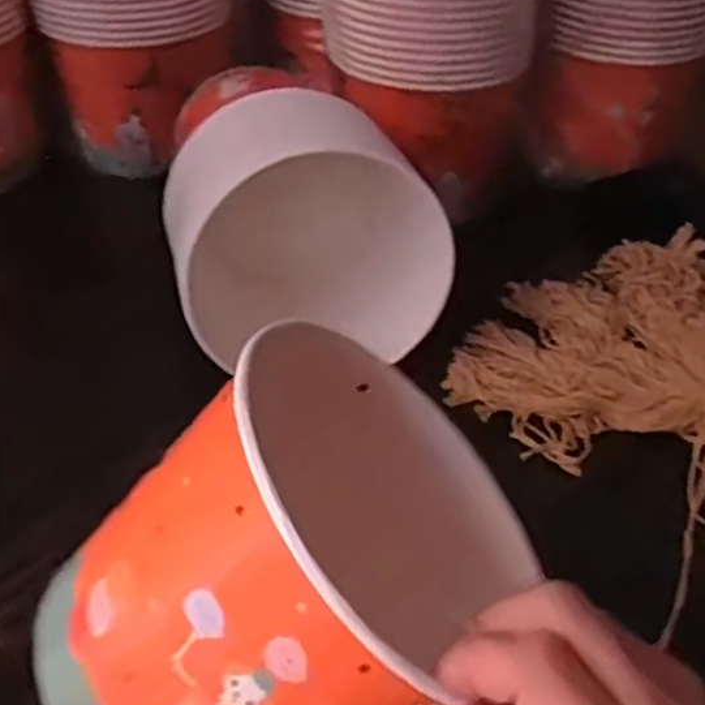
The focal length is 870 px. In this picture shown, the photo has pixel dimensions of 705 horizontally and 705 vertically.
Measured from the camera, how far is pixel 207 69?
2.444ft

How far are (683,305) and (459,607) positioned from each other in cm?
33.3

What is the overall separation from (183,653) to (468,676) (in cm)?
9.2

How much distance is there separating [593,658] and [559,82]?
1.829 ft

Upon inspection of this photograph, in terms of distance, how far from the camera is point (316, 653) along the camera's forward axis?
26.7 centimetres

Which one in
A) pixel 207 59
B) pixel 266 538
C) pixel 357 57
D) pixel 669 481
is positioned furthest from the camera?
pixel 207 59

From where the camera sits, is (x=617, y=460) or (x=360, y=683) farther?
(x=617, y=460)

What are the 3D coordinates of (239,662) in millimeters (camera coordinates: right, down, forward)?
(-34, 96, 278)

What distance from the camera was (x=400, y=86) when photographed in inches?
25.34

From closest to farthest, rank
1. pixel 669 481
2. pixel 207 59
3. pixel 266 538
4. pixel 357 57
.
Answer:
pixel 266 538, pixel 669 481, pixel 357 57, pixel 207 59

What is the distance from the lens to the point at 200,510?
0.288 meters

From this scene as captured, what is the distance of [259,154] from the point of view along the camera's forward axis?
0.495 meters

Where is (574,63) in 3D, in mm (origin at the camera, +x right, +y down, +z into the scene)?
(182, -236, 688)

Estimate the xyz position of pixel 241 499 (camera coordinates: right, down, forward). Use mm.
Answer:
(-33, 45, 274)

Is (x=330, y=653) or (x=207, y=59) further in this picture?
(x=207, y=59)

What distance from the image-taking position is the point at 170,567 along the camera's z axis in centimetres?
29.3

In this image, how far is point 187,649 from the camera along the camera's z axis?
28.5 cm

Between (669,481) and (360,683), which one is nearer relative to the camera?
(360,683)

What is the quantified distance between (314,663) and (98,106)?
2.025 feet

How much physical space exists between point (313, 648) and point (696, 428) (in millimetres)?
351

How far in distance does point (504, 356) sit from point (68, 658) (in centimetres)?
34.9

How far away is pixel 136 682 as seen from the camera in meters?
0.297

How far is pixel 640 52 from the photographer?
2.155 ft
